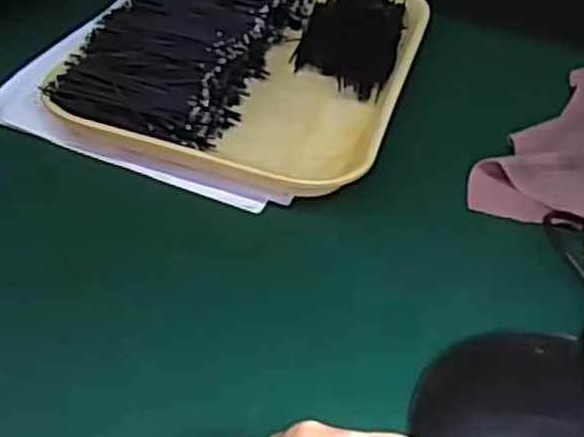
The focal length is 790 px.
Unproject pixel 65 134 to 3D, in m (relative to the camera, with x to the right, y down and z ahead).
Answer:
(-0.143, -0.053, 0.483)

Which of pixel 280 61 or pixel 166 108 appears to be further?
pixel 280 61

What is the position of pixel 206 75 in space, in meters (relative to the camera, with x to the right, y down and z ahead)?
(-0.054, -0.091, 0.492)

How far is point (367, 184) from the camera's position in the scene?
0.500m

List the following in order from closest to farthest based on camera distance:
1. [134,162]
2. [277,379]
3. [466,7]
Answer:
1. [277,379]
2. [134,162]
3. [466,7]

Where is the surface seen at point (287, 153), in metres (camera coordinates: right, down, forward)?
(-0.003, -0.042, 0.496)

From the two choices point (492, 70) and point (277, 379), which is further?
point (492, 70)

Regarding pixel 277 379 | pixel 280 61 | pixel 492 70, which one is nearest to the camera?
pixel 277 379

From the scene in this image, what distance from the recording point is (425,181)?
0.504 m

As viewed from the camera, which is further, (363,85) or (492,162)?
(363,85)

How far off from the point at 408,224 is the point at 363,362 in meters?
0.110

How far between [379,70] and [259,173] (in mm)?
157

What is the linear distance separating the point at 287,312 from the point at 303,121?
162 mm

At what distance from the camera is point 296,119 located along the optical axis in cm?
52.7

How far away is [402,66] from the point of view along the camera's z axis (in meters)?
0.568

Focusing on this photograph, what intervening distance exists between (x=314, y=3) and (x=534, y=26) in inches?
32.30

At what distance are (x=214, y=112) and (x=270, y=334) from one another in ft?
0.561

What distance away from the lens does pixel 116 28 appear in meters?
0.523

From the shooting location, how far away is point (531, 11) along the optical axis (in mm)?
1358

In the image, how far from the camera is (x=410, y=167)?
51.5cm

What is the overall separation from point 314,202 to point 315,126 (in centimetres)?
6.7

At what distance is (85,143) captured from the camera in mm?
479

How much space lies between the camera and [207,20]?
0.530 metres
